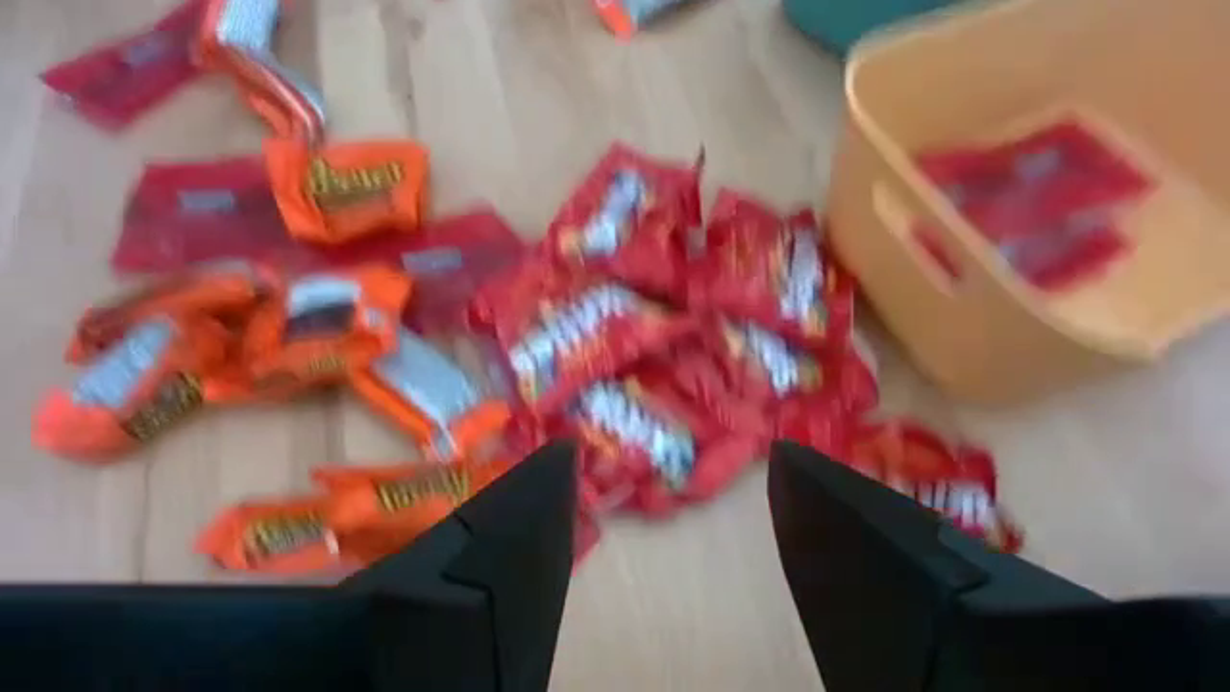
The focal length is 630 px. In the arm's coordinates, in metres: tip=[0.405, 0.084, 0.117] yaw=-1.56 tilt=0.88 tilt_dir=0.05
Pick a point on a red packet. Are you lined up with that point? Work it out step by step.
Red packet: at (112, 83)
Going straight down, the gripper lands at: (664, 580)
Offset right in the picture ≈ -0.282 m
Offset up in the picture ≈ 0.244 m
Picture right, in the arm's axes = (cos(yaw), sin(yaw)) = (cos(-1.56), sin(-1.56)) = (0.011, -1.000)
Picture up, in the arm's axes = (-sin(yaw), cos(yaw)) = (1.000, 0.011)
Move = offset right × picture right + offset up × picture up = -0.282 × (0.011, -1.000) + 0.244 × (1.000, 0.011) = (0.241, 0.285) m
Target = tip + move = (0.405, 0.084) + (0.241, 0.285) = (0.646, 0.369) m
Length of the move = √(0.241² + 0.285²) = 0.373 m
Lined up (within 0.02 m)? 0.373 ≥ 0.02, so no
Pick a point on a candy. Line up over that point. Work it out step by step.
Candy: at (348, 185)
Going straight down, the gripper lands at: (664, 580)
Offset right in the picture ≈ -0.136 m
Offset up in the picture ≈ 0.164 m
Picture right, in the arm's axes = (cos(yaw), sin(yaw)) = (cos(-1.56), sin(-1.56)) = (0.011, -1.000)
Picture up, in the arm's axes = (-sin(yaw), cos(yaw)) = (1.000, 0.011)
Move = offset right × picture right + offset up × picture up = -0.136 × (0.011, -1.000) + 0.164 × (1.000, 0.011) = (0.163, 0.138) m
Target = tip + move = (0.405, 0.084) + (0.163, 0.138) = (0.568, 0.222) m
Length of the move = √(0.163² + 0.138²) = 0.214 m
Lined up before moving (within 0.02 m)? 0.214 ≥ 0.02, so no
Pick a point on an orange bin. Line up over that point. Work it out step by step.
Orange bin: at (967, 77)
Going straight down, the gripper lands at: (664, 580)
Offset right in the picture ≈ 0.139 m
Offset up in the picture ≈ 0.203 m
Picture right, in the arm's axes = (cos(yaw), sin(yaw)) = (cos(-1.56), sin(-1.56)) = (0.011, -1.000)
Picture up, in the arm's axes = (-sin(yaw), cos(yaw)) = (1.000, 0.011)
Move = offset right × picture right + offset up × picture up = 0.139 × (0.011, -1.000) + 0.203 × (1.000, 0.011) = (0.205, -0.137) m
Target = tip + move = (0.405, 0.084) + (0.205, -0.137) = (0.610, -0.053) m
Length of the move = √(0.205² + (-0.137)²) = 0.247 m
Lined up before moving (within 0.02 m)? 0.247 ≥ 0.02, so no
